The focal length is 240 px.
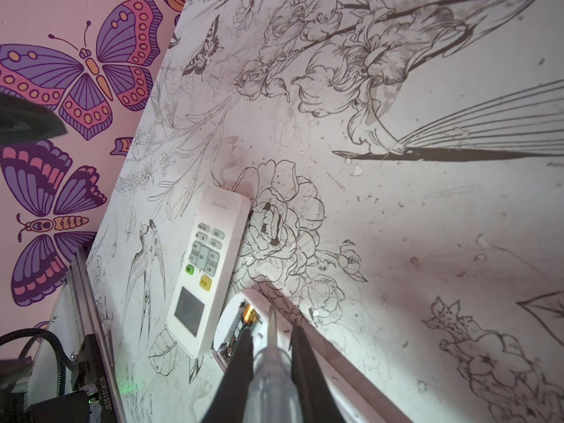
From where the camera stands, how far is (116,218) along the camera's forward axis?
388 mm

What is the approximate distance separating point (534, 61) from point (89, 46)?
0.547 m

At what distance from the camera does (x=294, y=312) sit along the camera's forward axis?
0.165m

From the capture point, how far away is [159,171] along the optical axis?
327 mm

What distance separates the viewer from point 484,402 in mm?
106

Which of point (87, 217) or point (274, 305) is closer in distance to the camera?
point (274, 305)

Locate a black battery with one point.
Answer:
(244, 324)

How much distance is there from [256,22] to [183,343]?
31.0 centimetres

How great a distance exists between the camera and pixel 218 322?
0.658 ft

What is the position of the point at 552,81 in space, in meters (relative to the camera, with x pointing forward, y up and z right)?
(0.112, 0.055, 0.121)

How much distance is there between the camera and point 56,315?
477mm

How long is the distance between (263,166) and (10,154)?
451mm

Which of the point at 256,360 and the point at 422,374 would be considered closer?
the point at 256,360

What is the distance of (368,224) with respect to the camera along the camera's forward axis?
0.147 metres

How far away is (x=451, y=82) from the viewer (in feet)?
0.443

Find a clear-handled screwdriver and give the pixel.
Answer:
(270, 370)

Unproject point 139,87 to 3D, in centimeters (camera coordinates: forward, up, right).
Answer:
(44.6, 22.6, -28.0)

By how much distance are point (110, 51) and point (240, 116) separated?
0.346 metres

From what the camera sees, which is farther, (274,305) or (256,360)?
(274,305)
